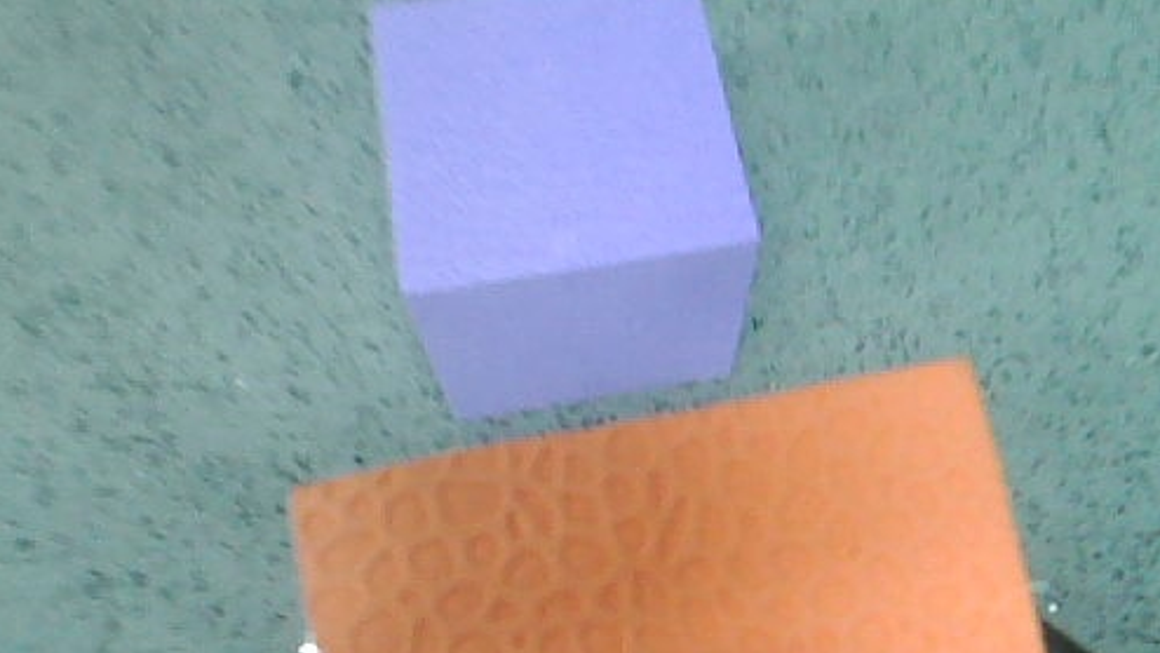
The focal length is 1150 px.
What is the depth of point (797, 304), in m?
0.25
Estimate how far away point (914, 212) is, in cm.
26.1
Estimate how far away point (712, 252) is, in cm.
18.9
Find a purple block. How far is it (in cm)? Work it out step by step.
Pixel: (576, 217)
Edges: (393, 214), (740, 171)
Size in the image = √((740 − 393)² + (214 − 171)²) = 350 px
True size ≈ 5.8 cm
Distance = focal length × true size ÷ size in the image = 1150 × 5.8 ÷ 350 = 19.1 cm
